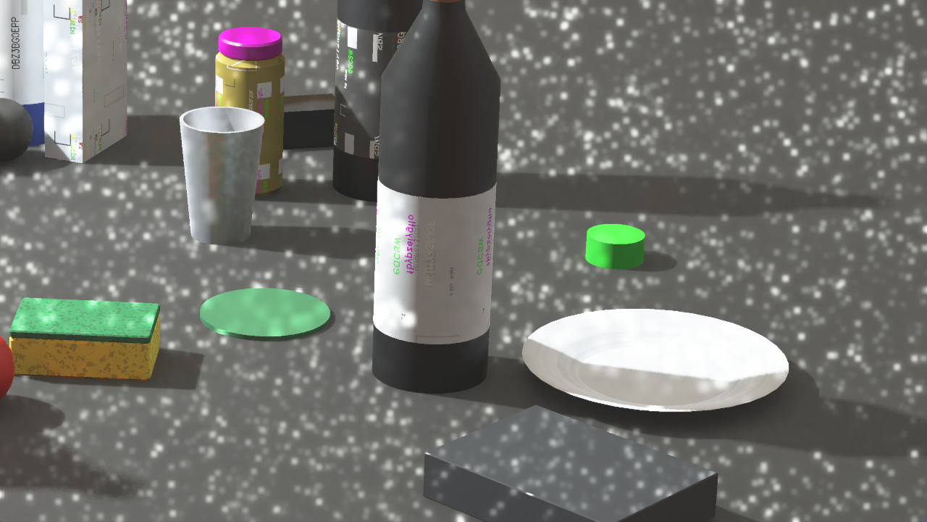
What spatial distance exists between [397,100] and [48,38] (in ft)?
1.948

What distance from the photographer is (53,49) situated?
2.745 metres

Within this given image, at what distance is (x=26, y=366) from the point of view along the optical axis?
2313mm

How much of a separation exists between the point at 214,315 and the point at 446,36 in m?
0.338

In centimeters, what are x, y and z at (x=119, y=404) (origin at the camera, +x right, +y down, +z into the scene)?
(-25.2, 10.6, 227.4)

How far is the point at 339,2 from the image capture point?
8.785ft

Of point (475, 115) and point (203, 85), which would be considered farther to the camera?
point (203, 85)

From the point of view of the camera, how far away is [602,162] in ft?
9.304

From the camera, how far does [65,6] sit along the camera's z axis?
8.944ft

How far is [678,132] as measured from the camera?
115.21 inches

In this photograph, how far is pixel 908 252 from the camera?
2644mm

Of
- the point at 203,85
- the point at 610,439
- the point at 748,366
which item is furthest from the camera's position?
the point at 203,85

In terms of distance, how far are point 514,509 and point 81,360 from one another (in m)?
0.399

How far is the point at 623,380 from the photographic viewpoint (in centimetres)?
234.4

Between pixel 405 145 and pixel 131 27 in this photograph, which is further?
pixel 131 27

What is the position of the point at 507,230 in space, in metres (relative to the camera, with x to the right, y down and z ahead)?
(0.038, -0.026, 2.656)

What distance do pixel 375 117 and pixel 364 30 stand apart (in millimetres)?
78
